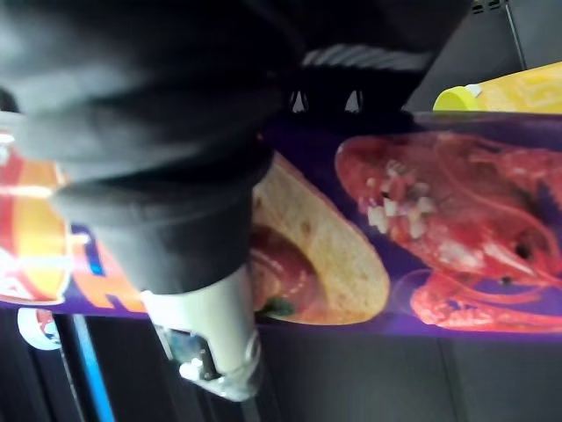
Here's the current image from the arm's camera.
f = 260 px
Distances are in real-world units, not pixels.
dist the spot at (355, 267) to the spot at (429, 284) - 2.1 cm
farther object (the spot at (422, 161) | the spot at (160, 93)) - the spot at (422, 161)
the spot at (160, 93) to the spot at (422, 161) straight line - 6.7 cm
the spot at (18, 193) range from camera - 7.6 cm
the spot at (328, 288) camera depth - 7.9 cm
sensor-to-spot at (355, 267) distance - 7.8 cm
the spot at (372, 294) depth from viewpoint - 7.9 cm
